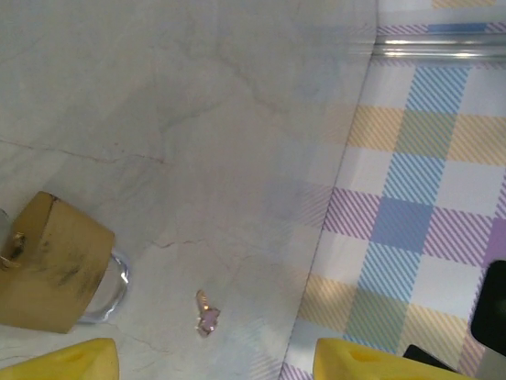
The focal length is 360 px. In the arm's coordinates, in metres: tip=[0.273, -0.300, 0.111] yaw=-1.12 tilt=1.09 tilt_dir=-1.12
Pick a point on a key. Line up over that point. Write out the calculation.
Key: pixel (208, 319)
Spot straight below the gripper: (28, 282)
Gap right in the image ≈ 0.145 m
Gap up in the image ≈ -0.134 m
Image right, in the arm's axes = (cos(yaw), sin(yaw)) = (cos(-1.12), sin(-1.12)) = (0.436, -0.900)
Image up, in the arm's axes = (-sin(yaw), cos(yaw)) = (0.900, 0.436)
Move = gap right * image right + gap up * image up = 0.145 * (0.436, -0.900) + (-0.134) * (0.900, 0.436) = (-0.057, -0.189) m
New position = tip + move = (0.273, -0.300) + (-0.057, -0.189) = (0.216, -0.489) m
Length of the move = sqrt((-0.057)^2 + (-0.189)^2) = 0.197 m
Lined up before moving (within 0.02 m)? 0.197 >= 0.02, so no
